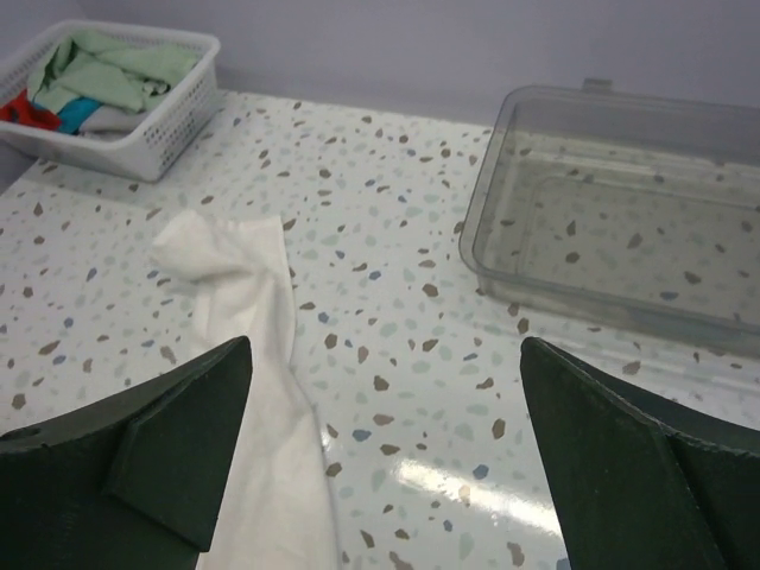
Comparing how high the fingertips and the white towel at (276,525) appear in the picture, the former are higher.
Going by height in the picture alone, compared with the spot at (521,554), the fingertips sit higher.
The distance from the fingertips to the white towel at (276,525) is 36.1 centimeters.
